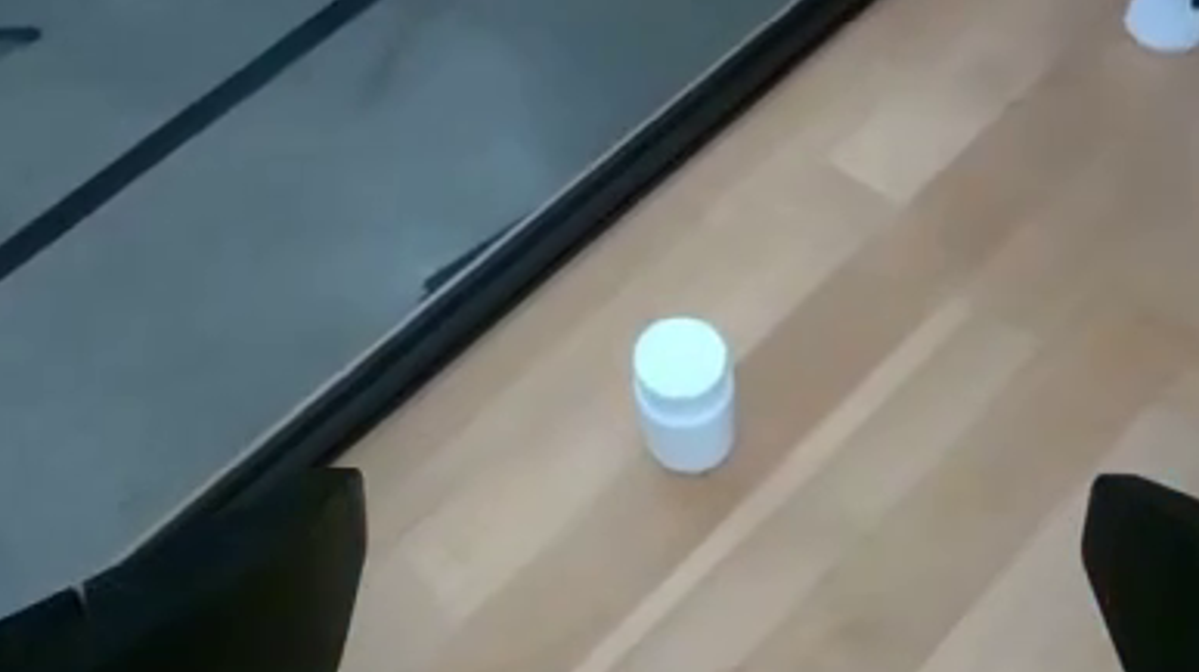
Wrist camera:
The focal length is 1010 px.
Please work out how wide the bottle at (686, 376) is.
A: 0.9 cm B: 3.8 cm C: 2.4 cm D: 1.5 cm
B
So how far away from us is the bottle at (686, 376) in this picture?
A: 38.5 cm B: 26.8 cm C: 55.3 cm D: 79.6 cm
A
